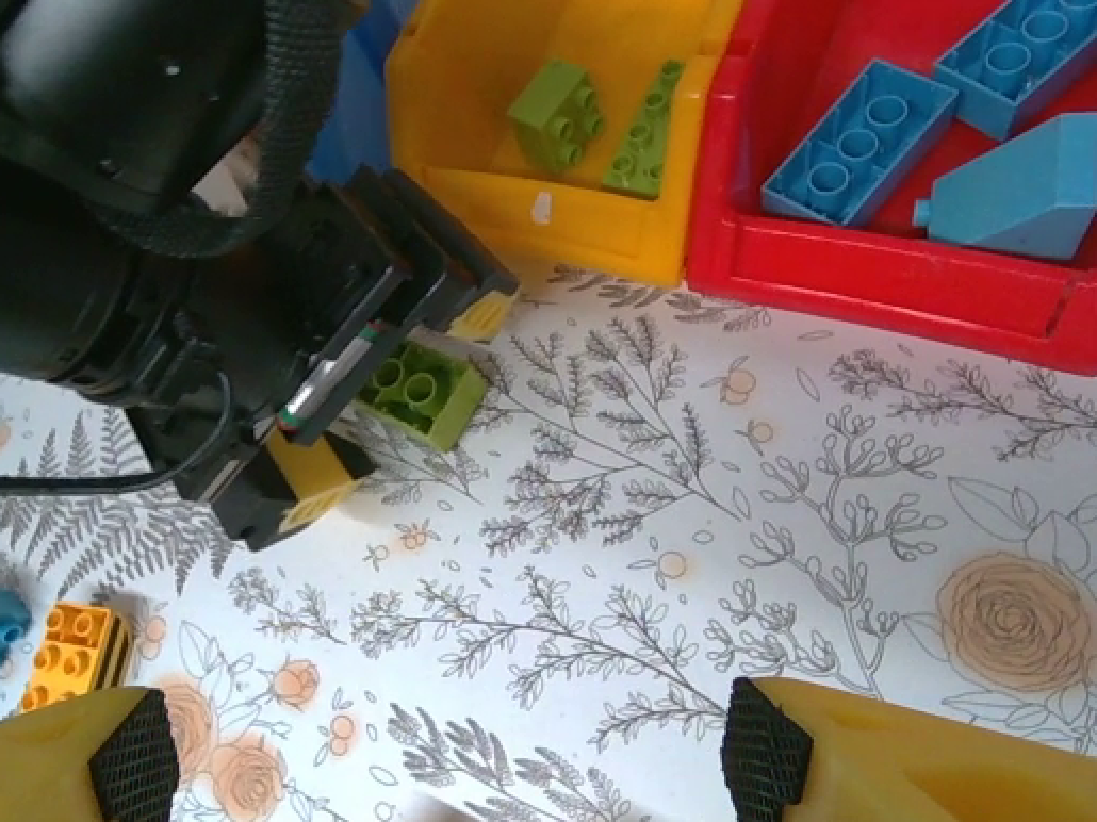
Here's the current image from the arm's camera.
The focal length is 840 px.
In camera terms, the target is the green lego at [557, 118]: what left/right, up/down and forward/back move should the blue brick at [846, 169] make to get there? (in m)
left: 0.094 m, up: 0.032 m and forward: 0.043 m
Which direction, right or left, would a robot push the blue brick at [846, 169] to get it to the blue lego at [1021, 58]?
right
Looking at this image, is the green lego at [557, 118] narrow enough for a gripper whose fingers open to 0.02 m? Write 1 for yes and 0 for no.
0
